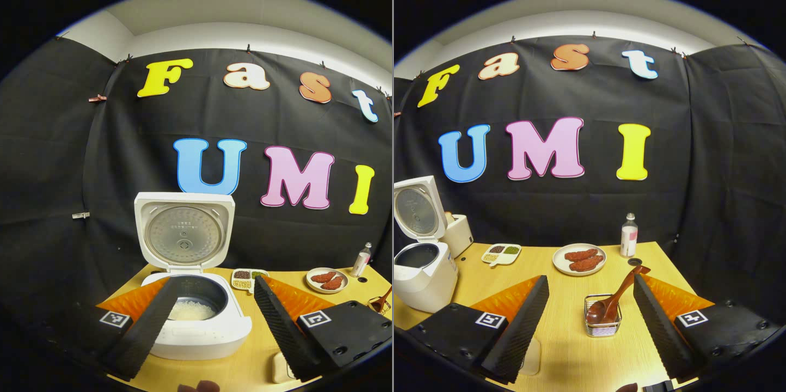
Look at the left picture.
What's the distance to the surface at (119, 249) from the camera position? In cm, please.

86.4

What's the depth of the surface at (91, 224) in this frame? In cm, please.

82.6

Guess how far the rice cooker at (198, 325) is from the lens. In cm, please.

23.3

Depth reading at the surface at (102, 243)? In cm, please.

84.9

Compute the norm of the vector from the surface at (108, 217) to the rice cooker at (198, 325). In cm, please.

77.8

